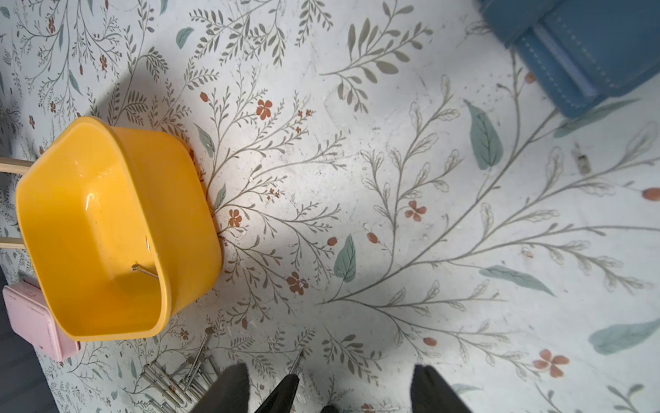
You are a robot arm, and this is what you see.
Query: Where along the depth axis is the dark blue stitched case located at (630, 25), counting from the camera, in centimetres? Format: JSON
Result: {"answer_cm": 11.0}
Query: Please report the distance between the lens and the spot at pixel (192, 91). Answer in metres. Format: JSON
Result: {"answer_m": 0.256}
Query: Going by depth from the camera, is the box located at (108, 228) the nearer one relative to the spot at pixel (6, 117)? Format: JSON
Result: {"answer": true}
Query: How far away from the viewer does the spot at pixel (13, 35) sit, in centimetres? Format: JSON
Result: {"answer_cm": 40.0}
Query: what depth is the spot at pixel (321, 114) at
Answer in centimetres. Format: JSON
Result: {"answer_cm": 19.9}
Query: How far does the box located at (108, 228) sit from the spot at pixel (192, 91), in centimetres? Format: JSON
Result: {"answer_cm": 21.6}
